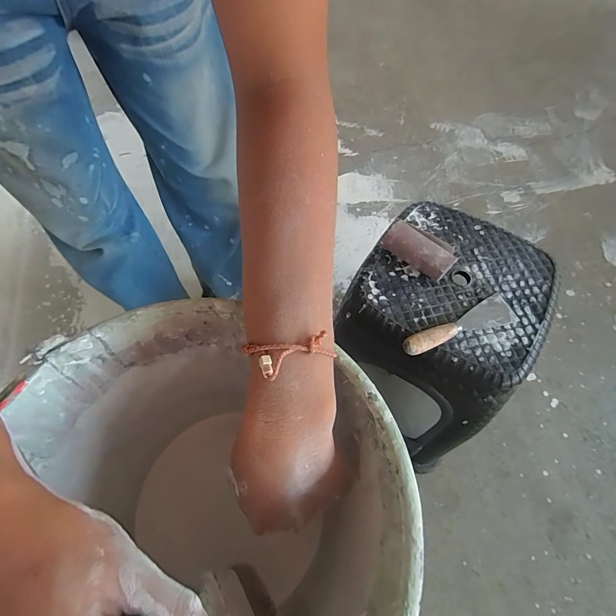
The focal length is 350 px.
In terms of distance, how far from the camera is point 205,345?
30.0 cm

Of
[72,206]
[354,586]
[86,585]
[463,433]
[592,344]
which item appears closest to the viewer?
[86,585]

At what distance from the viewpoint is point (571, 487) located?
78.9 centimetres

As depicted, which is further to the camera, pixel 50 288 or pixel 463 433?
pixel 50 288

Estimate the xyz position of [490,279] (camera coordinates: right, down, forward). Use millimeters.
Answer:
(270, -42, 521)

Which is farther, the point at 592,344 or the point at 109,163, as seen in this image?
the point at 592,344

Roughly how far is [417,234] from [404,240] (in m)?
0.023

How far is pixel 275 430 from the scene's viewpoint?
203mm

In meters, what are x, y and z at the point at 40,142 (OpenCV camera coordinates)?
(-0.332, -0.206, 0.436)

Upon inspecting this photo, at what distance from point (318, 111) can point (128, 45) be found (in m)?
0.345

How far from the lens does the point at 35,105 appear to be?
41.6 cm

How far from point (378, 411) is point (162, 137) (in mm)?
530

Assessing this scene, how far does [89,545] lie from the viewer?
0.177 meters

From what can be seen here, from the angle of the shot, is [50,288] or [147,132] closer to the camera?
[147,132]

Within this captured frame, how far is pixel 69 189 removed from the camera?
486 millimetres

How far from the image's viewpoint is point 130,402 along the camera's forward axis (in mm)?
311

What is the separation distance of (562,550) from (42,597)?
95.3cm

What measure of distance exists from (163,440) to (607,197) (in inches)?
60.26

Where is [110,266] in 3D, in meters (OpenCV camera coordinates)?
(-0.329, -0.069, 0.584)

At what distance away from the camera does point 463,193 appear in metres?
1.206

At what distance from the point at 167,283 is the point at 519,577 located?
94.9 cm

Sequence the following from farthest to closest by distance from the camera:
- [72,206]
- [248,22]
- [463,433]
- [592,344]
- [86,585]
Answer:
[592,344], [463,433], [72,206], [248,22], [86,585]

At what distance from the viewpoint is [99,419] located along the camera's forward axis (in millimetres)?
296
